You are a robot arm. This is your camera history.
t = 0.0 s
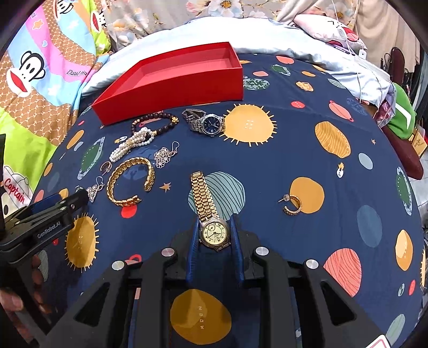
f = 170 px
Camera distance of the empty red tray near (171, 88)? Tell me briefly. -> I'd say 19.1 centimeters.
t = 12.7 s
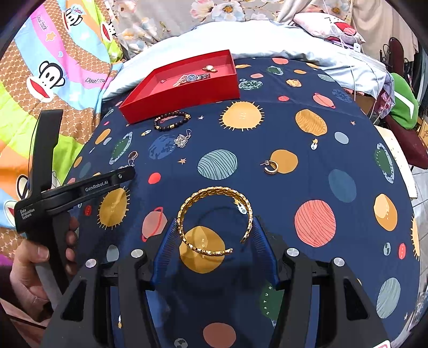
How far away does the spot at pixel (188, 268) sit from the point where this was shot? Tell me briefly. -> About 14.2 centimeters from the camera.
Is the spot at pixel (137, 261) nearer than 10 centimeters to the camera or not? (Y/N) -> Y
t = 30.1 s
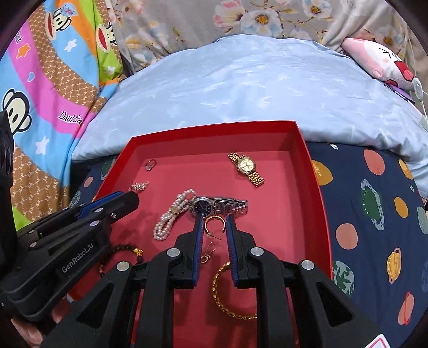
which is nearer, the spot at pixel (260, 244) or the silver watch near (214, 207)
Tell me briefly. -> I'd say the spot at pixel (260, 244).
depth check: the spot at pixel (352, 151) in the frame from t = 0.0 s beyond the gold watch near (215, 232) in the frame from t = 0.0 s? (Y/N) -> Y
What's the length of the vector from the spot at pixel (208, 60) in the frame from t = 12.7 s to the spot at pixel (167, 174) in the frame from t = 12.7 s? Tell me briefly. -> Roughly 38.6 centimeters.
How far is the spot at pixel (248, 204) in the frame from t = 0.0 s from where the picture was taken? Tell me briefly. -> It's 13.3 centimeters away.
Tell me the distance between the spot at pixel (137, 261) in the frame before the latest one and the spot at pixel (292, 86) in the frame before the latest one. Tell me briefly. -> They're about 36.6 centimeters apart.
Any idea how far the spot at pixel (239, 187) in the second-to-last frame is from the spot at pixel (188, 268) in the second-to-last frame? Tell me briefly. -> Best guess: 9.9 centimeters.
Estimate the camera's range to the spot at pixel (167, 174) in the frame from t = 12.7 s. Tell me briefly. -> About 21.2 centimeters.
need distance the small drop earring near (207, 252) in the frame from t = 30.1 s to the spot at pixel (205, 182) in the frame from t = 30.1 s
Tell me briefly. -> Straight line: 8.7 centimeters.
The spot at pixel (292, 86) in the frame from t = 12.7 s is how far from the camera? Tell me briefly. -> 27.2 centimeters or so.
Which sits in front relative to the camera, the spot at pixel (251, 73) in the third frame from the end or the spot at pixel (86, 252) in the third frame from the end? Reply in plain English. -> Going with the spot at pixel (86, 252) in the third frame from the end.
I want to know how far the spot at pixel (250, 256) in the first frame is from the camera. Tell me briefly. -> The depth is 7.2 centimeters.
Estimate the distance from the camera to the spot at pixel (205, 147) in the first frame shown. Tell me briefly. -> Estimated at 17.4 centimeters.
